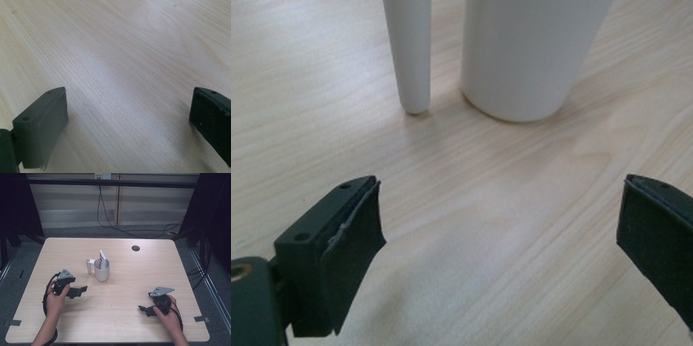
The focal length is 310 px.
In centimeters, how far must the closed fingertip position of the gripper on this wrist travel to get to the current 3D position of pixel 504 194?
5.0

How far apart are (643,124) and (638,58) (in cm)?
7.9

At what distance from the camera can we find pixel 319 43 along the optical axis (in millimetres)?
221

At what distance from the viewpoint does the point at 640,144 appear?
19.1cm

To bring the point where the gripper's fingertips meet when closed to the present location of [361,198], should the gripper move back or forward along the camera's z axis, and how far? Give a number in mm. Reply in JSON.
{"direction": "back", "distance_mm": 27}

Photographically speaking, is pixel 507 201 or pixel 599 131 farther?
pixel 599 131

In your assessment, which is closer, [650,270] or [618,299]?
[650,270]

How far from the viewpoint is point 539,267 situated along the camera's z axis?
0.142 m

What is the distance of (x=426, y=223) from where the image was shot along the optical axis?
149 millimetres

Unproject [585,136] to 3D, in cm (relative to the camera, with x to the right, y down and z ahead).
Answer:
(7.6, -2.3, 19.0)

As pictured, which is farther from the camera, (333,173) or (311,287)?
(333,173)

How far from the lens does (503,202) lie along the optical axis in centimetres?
15.9

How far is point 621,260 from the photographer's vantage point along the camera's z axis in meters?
0.147

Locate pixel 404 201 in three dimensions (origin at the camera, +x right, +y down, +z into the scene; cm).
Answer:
(-2.8, 1.4, 15.5)

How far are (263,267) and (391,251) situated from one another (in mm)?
79

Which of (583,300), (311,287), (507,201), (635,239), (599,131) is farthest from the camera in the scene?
(599,131)

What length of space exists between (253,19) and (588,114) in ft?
0.815

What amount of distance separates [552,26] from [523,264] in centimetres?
10.7

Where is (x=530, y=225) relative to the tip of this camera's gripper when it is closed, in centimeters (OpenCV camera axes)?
(2.1, 1.8, 4.0)

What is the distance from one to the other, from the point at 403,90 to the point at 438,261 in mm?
92

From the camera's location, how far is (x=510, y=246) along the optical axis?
14.6cm

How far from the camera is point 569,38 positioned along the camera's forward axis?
0.470ft

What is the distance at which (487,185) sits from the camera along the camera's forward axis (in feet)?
0.538

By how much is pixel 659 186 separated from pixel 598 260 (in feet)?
0.241

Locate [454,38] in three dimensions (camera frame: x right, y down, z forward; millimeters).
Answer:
(-6, -103, 238)

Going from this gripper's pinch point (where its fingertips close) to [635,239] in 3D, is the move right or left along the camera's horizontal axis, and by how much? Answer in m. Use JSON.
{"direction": "right", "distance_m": 0.037}

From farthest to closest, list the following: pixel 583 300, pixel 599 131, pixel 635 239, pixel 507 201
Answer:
pixel 599 131 > pixel 507 201 > pixel 583 300 > pixel 635 239
